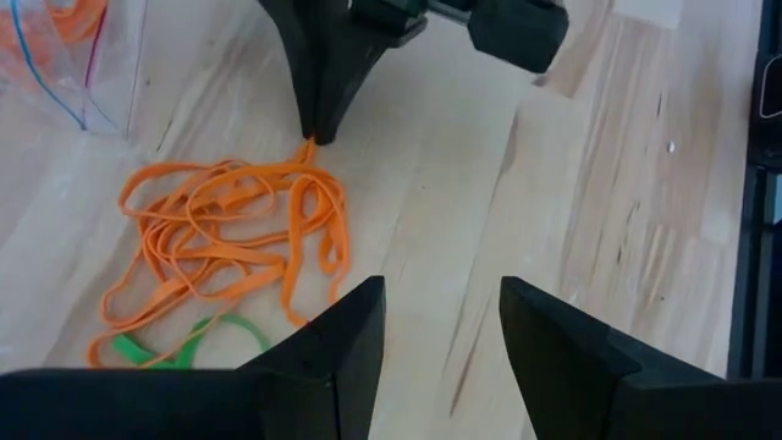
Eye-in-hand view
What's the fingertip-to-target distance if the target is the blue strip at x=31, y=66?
25.1 centimeters

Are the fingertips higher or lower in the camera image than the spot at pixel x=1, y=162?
lower

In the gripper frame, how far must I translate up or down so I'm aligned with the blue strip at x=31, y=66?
up: 6.3 centimeters

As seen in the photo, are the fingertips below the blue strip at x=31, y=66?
yes

